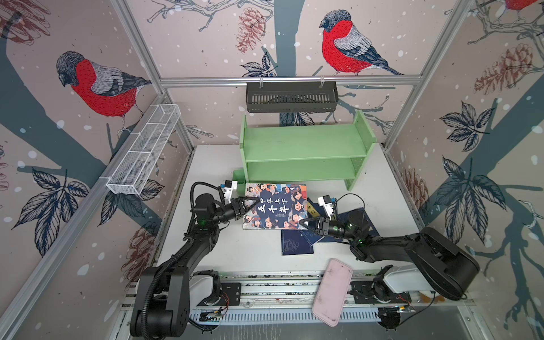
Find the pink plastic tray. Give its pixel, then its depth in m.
(332, 295), 0.717 m
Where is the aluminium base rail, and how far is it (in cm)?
(267, 297), 74.7 cm
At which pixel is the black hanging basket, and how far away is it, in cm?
(261, 97), 95.0 cm
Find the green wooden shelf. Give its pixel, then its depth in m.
(308, 153), 0.818 m
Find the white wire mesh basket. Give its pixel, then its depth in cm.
(130, 176), 70.7 cm
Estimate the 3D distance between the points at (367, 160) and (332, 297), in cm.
51.9
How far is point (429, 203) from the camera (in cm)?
92.1
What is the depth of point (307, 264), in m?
0.817
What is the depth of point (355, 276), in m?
0.801
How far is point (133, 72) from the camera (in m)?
0.802
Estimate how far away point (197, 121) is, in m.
1.137
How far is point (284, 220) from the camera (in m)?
0.751
